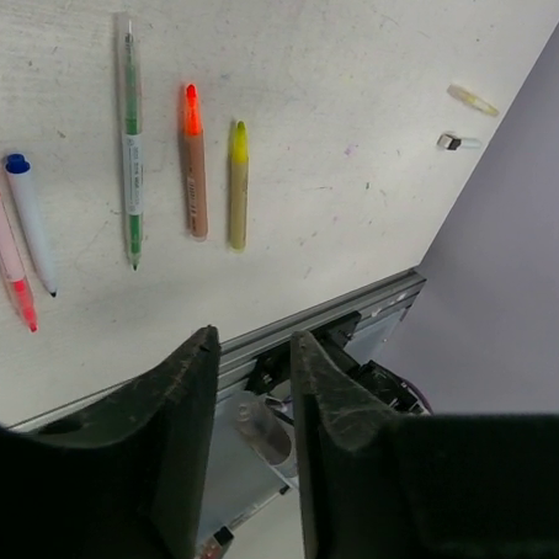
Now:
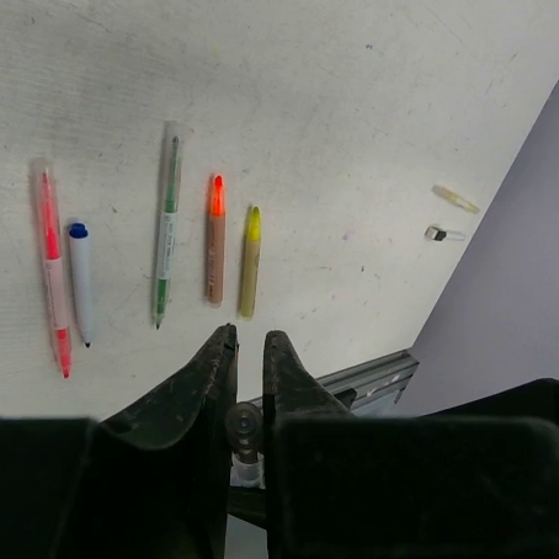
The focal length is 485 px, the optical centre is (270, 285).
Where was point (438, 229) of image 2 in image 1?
[453, 137]
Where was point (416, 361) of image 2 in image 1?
[424, 278]
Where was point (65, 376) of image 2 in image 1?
[33, 329]
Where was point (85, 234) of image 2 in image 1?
[26, 167]
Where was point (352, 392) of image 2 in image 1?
[356, 314]
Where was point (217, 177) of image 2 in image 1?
[189, 87]
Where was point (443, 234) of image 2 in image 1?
[458, 142]
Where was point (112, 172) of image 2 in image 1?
[51, 86]
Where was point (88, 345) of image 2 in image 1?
[53, 294]
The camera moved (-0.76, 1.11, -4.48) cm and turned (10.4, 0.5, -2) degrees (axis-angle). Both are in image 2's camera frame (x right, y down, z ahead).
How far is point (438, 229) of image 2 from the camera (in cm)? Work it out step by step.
In image 1: (453, 137)
Lens distortion: small
Without the rotation = (453, 137) rotated by (-10.4, -0.5, 2) degrees = (445, 235)
Shift in x = 445 - 438 = 7 px, too small to triangulate
Depth ≈ 60.4 cm
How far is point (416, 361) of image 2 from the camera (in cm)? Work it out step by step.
In image 1: (424, 278)
Lens distortion: small
Without the rotation = (424, 278) rotated by (-10.4, -0.5, 2) degrees = (420, 372)
Shift in y = 372 - 361 = 11 px
Pixels from centre = 372 - 285 = 87 px
Depth = (focal length * move down - pixels from centre * move ahead) / shift = (485 * 1.11 - 87 * (-4.48)) / 11 = (538.35 - (-389.76)) / 11 = 928.11 / 11 = 84.4 cm
